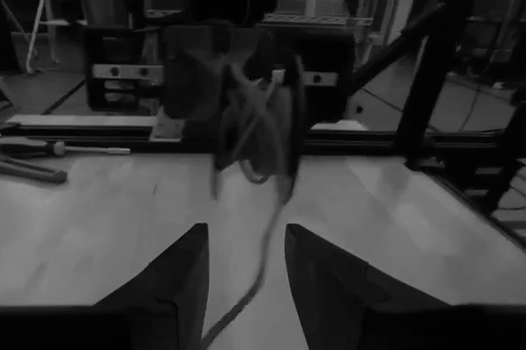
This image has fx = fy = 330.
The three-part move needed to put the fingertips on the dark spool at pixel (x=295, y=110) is 2 cm right, 4 cm up and 3 cm forward.
